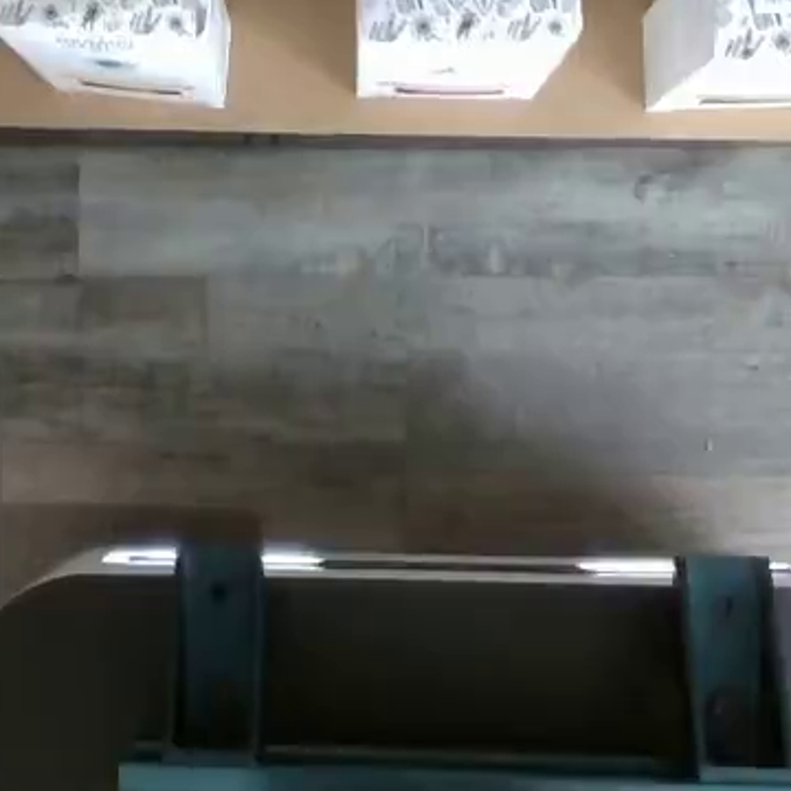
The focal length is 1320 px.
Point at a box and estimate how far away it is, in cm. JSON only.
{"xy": [471, 7], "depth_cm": 73.3}
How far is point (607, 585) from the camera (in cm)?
63.6
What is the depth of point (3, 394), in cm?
100.1
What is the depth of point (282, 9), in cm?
92.2
